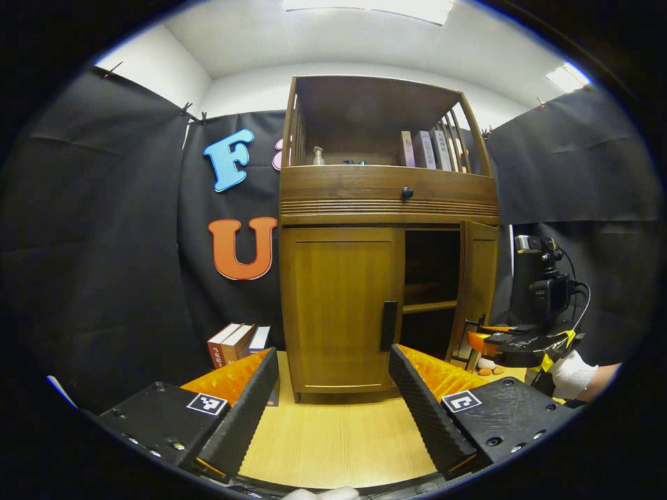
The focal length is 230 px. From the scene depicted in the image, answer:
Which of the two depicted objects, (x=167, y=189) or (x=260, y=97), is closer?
(x=167, y=189)

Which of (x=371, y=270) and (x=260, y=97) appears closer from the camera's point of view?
(x=371, y=270)

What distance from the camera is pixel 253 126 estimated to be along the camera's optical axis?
872mm

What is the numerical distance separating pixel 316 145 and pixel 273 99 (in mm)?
522

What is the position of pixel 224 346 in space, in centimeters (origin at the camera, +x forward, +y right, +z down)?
(44.6, -26.7, 26.4)

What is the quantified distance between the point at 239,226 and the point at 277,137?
497 millimetres

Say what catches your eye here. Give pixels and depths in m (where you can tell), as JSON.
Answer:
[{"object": "wooden floor", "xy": [340, 445]}, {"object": "shoe cabinet", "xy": [382, 209], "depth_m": 0.445}]

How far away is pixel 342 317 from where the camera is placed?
46.3 cm

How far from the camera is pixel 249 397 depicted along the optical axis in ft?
0.261

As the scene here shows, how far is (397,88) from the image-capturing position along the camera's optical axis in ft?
1.640

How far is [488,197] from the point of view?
0.441 metres

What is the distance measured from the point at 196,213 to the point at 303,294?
746 mm

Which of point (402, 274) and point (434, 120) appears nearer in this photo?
point (402, 274)

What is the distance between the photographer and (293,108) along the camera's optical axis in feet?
1.518

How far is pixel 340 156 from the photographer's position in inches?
31.44

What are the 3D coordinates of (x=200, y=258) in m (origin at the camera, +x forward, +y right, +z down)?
(0.876, -0.601, 0.043)

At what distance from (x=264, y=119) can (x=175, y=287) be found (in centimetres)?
97.9

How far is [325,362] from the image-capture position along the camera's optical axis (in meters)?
0.473
